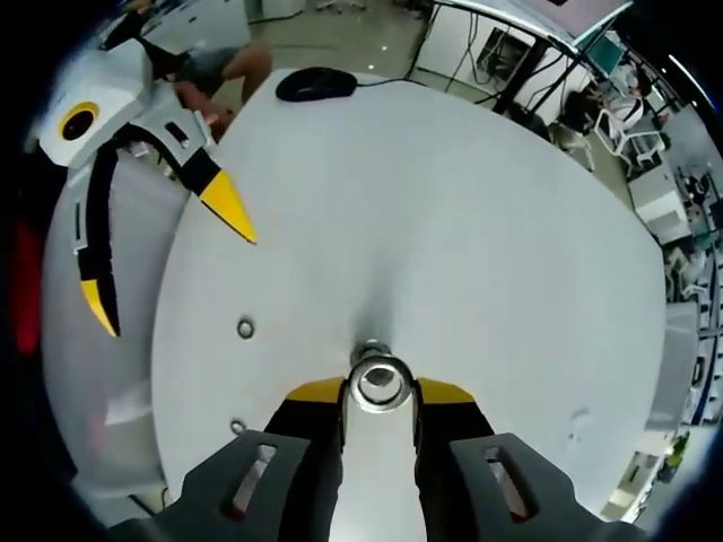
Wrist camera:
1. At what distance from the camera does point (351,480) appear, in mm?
180 millimetres
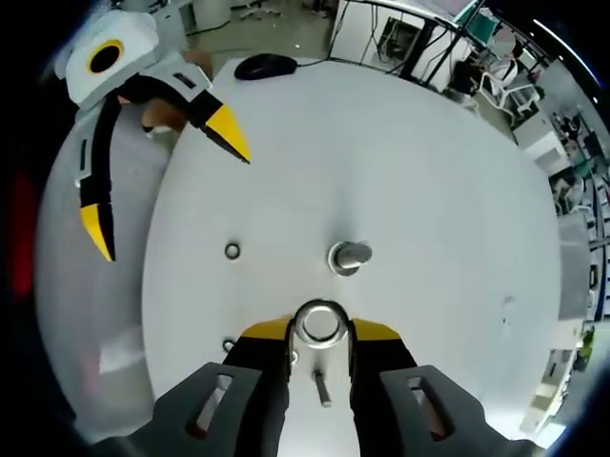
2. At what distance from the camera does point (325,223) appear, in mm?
225 millimetres
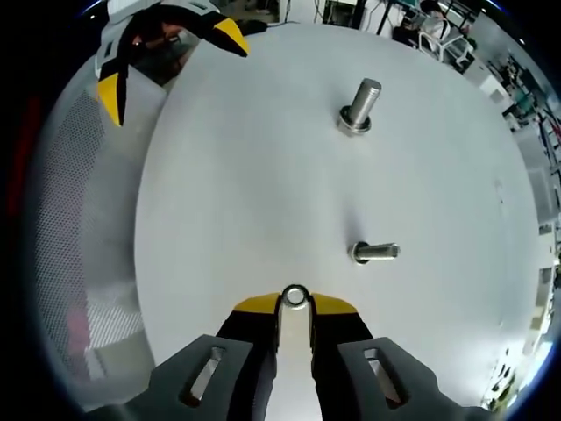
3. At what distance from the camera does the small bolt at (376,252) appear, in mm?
113 millimetres
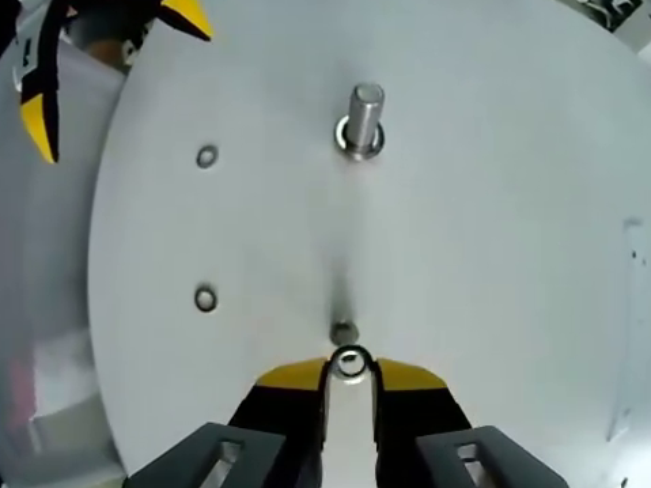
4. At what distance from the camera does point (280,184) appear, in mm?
207 millimetres
